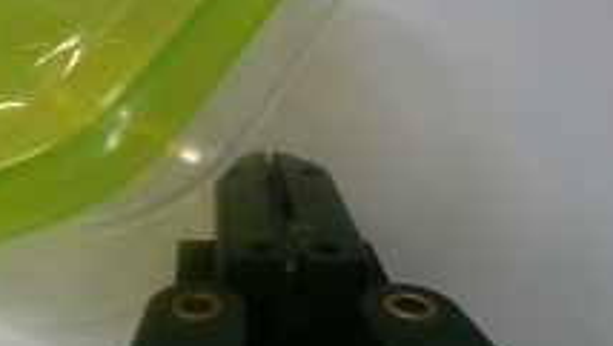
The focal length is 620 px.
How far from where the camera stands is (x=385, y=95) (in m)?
0.15

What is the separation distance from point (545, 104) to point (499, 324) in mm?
53

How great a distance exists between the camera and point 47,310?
0.316 feet

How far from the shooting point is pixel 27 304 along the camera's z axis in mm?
97

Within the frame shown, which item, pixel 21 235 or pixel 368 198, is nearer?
pixel 21 235

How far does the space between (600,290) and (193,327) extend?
0.287ft

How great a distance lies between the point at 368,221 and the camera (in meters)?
0.13

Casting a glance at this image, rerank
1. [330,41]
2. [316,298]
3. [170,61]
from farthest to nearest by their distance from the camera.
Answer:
[330,41] → [170,61] → [316,298]

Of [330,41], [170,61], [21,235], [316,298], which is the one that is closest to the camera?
[316,298]

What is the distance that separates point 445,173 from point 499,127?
0.02 m

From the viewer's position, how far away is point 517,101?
0.15m

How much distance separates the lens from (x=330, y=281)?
0.250 ft

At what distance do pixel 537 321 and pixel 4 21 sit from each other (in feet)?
0.46

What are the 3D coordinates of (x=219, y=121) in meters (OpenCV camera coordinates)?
(-0.018, -0.010, 0.123)

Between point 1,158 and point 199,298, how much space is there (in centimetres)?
7.0

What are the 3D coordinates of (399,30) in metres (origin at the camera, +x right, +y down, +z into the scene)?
(0.022, -0.035, 0.156)

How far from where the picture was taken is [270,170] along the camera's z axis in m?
0.10

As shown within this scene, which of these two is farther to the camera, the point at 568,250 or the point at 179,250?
the point at 568,250

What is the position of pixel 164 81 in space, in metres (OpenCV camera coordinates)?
(-0.028, -0.018, 0.121)

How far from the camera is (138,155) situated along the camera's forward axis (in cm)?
11.1

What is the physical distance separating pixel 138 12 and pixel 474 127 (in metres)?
0.08

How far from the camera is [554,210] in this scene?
0.435 feet
